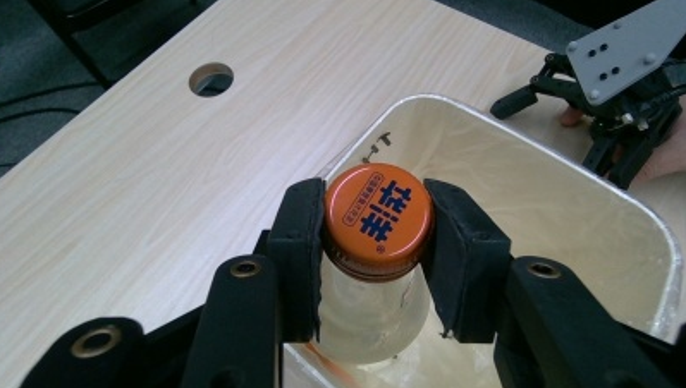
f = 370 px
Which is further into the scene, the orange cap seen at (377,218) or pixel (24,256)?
Farther: pixel (24,256)

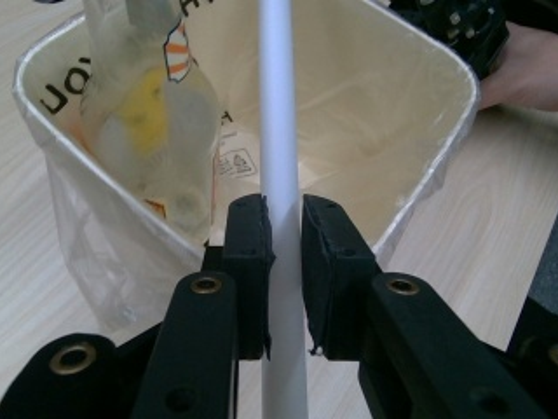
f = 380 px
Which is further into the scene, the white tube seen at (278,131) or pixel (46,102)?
Farther: pixel (46,102)

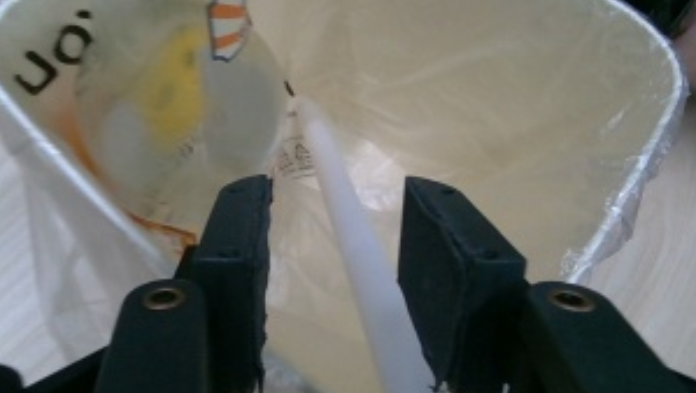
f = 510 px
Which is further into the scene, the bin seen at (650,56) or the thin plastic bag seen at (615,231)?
Farther: the bin

